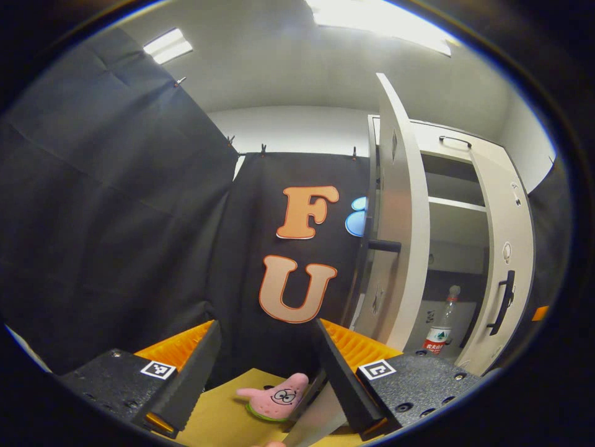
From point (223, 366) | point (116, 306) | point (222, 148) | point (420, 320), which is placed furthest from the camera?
point (222, 148)

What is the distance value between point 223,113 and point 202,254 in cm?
244.0

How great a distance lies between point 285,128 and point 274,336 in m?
2.09

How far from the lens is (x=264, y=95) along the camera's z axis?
2004 mm

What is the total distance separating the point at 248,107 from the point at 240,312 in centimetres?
274.1

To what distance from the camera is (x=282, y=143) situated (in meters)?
1.86

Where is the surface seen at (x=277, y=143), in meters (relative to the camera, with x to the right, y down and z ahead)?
(-0.184, -0.931, 1.868)

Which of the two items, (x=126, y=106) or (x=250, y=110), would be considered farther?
(x=250, y=110)

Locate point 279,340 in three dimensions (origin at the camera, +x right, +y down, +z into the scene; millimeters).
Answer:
(-58, 576, 722)

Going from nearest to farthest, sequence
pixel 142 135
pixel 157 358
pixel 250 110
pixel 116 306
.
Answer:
1. pixel 157 358
2. pixel 116 306
3. pixel 142 135
4. pixel 250 110

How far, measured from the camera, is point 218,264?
786 millimetres

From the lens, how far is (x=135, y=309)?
378 mm

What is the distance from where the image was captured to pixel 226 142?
3.188 feet

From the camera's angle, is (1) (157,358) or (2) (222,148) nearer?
(1) (157,358)

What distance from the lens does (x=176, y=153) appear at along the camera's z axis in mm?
589

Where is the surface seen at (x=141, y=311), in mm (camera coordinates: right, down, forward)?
(-454, 305, 398)

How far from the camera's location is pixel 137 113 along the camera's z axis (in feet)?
1.24

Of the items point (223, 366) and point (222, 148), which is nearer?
point (223, 366)

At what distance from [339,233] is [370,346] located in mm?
759

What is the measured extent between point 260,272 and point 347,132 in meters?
1.77

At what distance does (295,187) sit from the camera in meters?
0.97

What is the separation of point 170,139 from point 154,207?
0.29 meters

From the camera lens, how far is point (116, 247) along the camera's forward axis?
0.35 m
